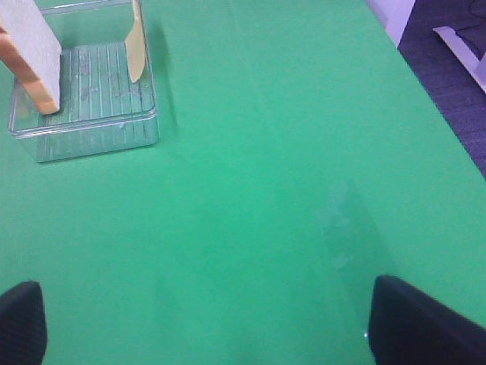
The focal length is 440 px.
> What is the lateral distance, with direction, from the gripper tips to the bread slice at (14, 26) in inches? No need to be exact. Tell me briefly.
6 inches to the left or so.
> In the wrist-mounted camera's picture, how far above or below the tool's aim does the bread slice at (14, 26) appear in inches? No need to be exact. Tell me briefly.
Approximately 3 inches up.
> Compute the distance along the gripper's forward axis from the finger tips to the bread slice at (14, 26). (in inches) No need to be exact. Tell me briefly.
Approximately 13 inches.
